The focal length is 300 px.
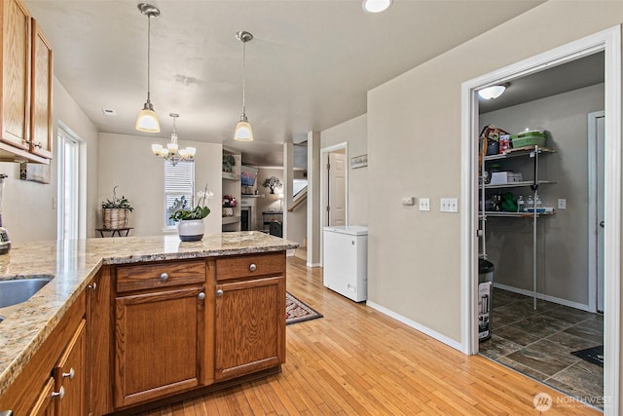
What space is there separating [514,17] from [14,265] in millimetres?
3265

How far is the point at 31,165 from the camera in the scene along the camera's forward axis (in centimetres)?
246

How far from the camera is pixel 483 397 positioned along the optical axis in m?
1.84

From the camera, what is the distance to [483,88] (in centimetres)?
235

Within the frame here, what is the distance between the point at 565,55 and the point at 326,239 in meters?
2.99

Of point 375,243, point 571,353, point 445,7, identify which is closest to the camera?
point 445,7

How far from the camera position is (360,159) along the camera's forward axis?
14.9ft

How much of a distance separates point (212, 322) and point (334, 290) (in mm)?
2409

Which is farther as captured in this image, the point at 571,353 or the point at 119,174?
the point at 119,174

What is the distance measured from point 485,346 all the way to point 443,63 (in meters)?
2.41

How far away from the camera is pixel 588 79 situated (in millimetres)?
3096

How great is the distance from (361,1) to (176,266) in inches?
77.7

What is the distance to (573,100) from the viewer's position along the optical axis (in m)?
3.40

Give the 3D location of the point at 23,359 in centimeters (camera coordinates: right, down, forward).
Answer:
(-61, 32, 64)

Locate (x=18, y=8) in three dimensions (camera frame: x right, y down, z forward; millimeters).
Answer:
(-1426, -969, 1467)

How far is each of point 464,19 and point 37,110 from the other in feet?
9.06

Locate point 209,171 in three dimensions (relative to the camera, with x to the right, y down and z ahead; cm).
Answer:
(-214, -76, 636)

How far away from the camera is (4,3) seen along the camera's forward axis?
1.32 metres

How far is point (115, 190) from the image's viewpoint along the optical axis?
5582 mm

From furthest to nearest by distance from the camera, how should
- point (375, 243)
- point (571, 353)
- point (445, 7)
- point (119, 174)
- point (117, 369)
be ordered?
point (119, 174) → point (375, 243) → point (571, 353) → point (445, 7) → point (117, 369)

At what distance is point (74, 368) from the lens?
1155mm

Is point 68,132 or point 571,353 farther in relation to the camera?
point 68,132

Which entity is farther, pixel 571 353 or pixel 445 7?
pixel 571 353
